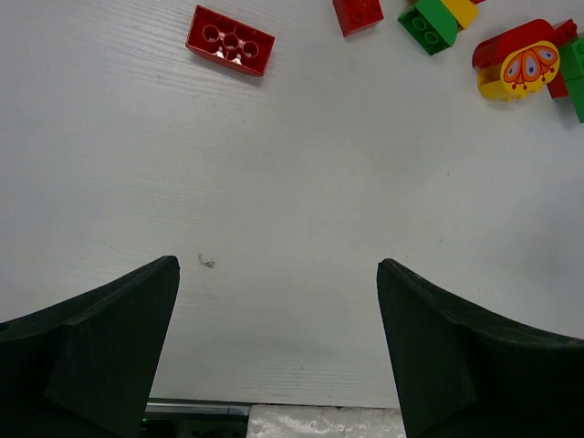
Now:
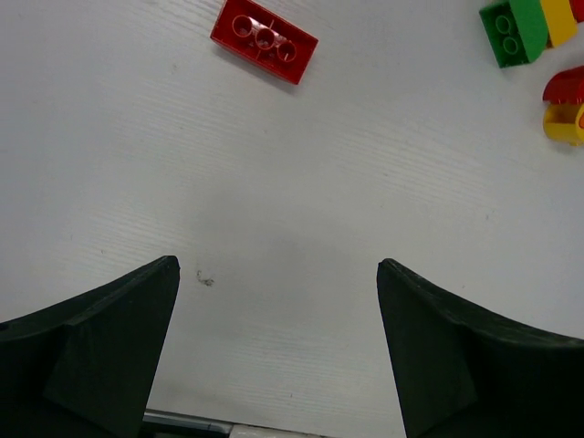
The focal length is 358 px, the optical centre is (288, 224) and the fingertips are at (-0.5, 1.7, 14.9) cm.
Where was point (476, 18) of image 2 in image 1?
[398, 25]
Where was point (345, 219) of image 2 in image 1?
[324, 191]
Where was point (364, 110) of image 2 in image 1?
[323, 94]
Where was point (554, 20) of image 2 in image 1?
[457, 9]
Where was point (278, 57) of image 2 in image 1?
[244, 55]
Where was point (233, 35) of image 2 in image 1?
[204, 41]
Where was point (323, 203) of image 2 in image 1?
[303, 179]
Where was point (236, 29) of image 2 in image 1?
[206, 36]
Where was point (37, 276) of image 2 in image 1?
[54, 278]
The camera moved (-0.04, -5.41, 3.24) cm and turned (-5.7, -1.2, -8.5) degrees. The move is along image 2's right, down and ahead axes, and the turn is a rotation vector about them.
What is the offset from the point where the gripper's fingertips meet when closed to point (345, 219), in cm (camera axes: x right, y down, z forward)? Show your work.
In image 1: (324, 191)
Lens distortion: small
With the camera's turn undone = (324, 191) rotated by (5.7, 1.2, 8.5) degrees = (339, 161)
Disparity in y = 161 - 219 = -58 px
Pixels from centre = 161 - 224 = -63 px
Depth = (focal length × move down - pixels from centre × move ahead) / disparity = (358 × (-5.41) - (-63) × 3.24) / (-58) = (-1936.78 - (-204.12)) / (-58) = -1732.66 / (-58) = 29.9 cm
Right of the camera = (x - centre x) × depth / focal length = (345 - 288) × 29.9 / 358 = 4.8 cm
Down from the camera = (y - centre y) × depth / focal length = (219 - 224) × 29.9 / 358 = -0.4 cm
From the fingertips = (right, down, depth) - fingertips = (4.8, -0.4, 29.9) - (-0.5, 1.7, 14.9) = (5.3, -2.1, 15.0) cm
Is that point where the fingertips would close? no
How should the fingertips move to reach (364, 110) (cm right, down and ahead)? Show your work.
In image 1: (323, 94)
Lens distortion: small
With the camera's turn undone = (323, 94) rotated by (5.7, 1.2, 8.5) degrees = (355, 59)
Disparity in y = 59 - 110 = -51 px
Pixels from centre = 59 - 224 = -165 px
Depth = (focal length × move down - pixels from centre × move ahead) / disparity = (358 × (-5.41) - (-165) × 3.24) / (-51) = (-1936.78 - (-534.6)) / (-51) = -1402.18 / (-51) = 27.5 cm
Right of the camera = (x - centre x) × depth / focal length = (364 - 288) × 27.5 / 358 = 5.8 cm
Down from the camera = (y - centre y) × depth / focal length = (110 - 224) × 27.5 / 358 = -8.8 cm
From the fingertips = (right, down, depth) - fingertips = (5.8, -8.8, 27.5) - (-0.5, 1.7, 14.9) = (6.3, -10.5, 12.6) cm
Is that point where the fingertips would close? no
